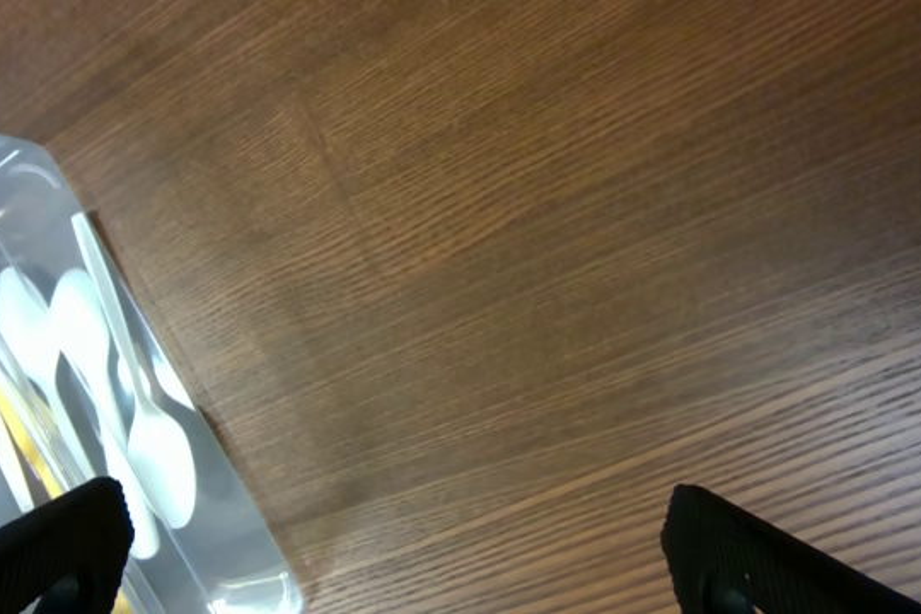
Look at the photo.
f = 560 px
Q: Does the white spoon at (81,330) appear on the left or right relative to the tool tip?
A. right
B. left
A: B
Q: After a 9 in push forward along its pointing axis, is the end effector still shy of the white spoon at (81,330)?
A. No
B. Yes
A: A
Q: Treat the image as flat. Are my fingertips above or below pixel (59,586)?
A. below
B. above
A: B
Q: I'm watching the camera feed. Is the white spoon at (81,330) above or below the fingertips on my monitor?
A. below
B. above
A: B
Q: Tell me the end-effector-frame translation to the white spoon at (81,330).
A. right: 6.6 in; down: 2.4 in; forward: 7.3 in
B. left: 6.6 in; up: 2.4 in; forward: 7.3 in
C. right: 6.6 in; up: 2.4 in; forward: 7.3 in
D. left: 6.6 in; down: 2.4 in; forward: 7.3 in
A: D
